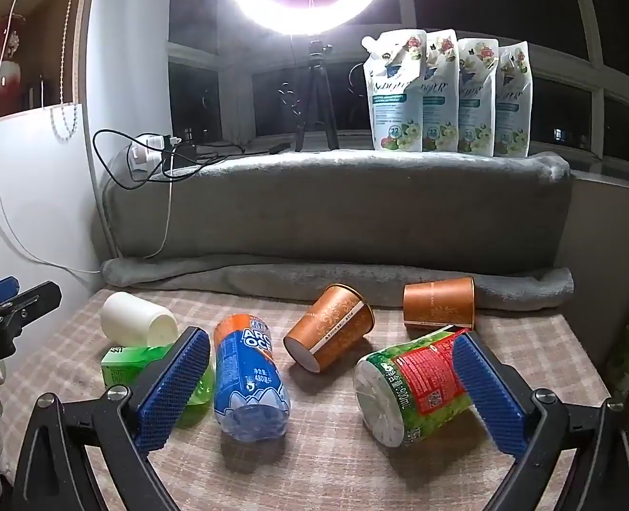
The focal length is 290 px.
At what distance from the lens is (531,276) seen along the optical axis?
0.346 meters

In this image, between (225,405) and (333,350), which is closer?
(225,405)

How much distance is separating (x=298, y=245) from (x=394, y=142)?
0.233 meters

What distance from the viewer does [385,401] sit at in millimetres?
193

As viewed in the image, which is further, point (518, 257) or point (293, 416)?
point (518, 257)

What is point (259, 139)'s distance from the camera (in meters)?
1.177

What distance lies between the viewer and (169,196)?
43.5cm

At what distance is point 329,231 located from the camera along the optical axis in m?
0.421

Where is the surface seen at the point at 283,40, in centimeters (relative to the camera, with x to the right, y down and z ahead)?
(-13.4, -84.9, 93.5)

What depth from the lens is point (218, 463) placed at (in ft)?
0.658

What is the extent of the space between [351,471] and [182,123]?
102.3cm

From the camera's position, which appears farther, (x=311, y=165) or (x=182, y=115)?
(x=182, y=115)

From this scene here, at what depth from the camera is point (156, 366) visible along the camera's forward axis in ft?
0.272

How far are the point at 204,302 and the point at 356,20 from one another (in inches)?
42.81

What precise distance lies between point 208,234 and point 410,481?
44.6 centimetres

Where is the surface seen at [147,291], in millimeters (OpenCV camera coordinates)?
(-308, 68, 477)

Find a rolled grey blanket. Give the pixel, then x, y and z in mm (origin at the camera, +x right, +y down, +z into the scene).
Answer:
(337, 275), at (32, 28, 406)

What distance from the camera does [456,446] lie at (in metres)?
0.193
